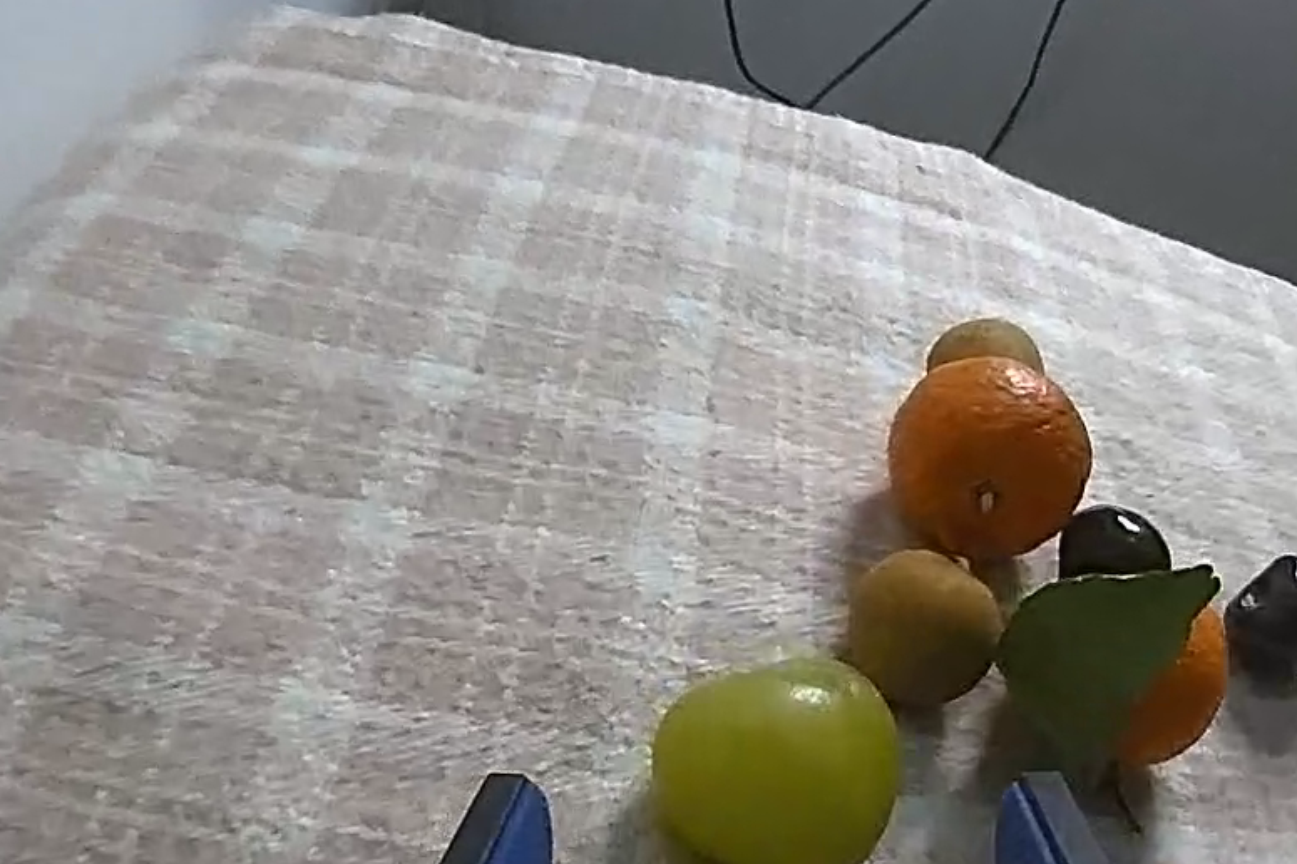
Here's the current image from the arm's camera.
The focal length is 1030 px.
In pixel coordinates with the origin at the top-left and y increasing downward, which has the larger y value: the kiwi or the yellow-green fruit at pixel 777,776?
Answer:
the yellow-green fruit
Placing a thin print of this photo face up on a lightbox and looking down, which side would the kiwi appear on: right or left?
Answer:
right
